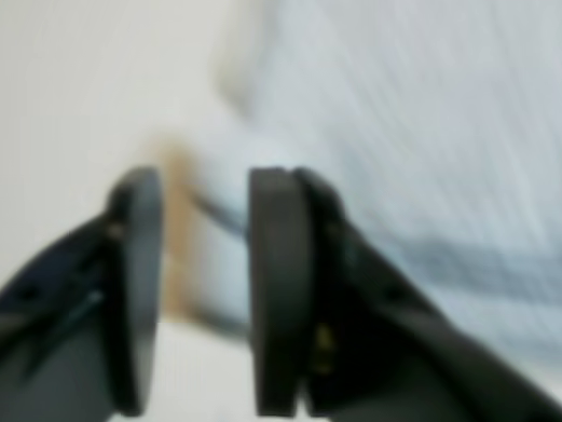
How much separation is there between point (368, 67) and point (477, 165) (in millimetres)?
58

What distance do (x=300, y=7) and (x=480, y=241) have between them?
0.124m

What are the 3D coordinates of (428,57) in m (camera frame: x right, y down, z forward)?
(0.057, -0.060, 0.243)

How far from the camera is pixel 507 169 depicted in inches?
8.69

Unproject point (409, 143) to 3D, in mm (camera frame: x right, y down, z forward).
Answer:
(47, -25, 227)

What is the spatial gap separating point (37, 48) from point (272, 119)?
0.367 feet

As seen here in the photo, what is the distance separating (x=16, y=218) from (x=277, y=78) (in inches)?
4.65

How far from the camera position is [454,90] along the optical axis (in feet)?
0.773

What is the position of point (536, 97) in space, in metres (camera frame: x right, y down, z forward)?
(0.095, -0.042, 0.233)

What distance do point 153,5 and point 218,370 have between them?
0.165 metres

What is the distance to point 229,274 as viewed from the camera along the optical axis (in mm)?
205

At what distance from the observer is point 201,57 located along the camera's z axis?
0.249 meters

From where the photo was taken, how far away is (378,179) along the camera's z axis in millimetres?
220

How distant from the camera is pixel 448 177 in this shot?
0.721ft

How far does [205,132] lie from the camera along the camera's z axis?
0.233 metres

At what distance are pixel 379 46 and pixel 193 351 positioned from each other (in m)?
0.142

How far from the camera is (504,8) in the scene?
0.251m

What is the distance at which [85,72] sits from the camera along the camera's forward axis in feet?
0.812
